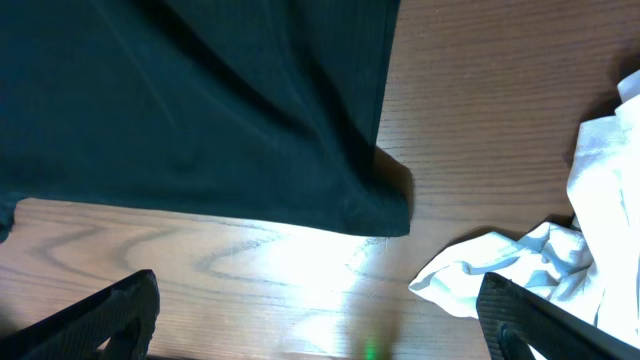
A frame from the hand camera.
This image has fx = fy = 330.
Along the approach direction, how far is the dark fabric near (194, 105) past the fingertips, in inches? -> It's 6.7 in.
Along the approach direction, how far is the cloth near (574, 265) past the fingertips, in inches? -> It's 4.3 in.
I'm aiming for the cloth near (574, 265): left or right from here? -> Right, that's it.
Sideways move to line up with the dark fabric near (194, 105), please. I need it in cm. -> Roughly 9.3 cm left.
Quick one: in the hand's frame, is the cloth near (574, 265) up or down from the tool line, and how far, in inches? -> Move 3.1 in down.
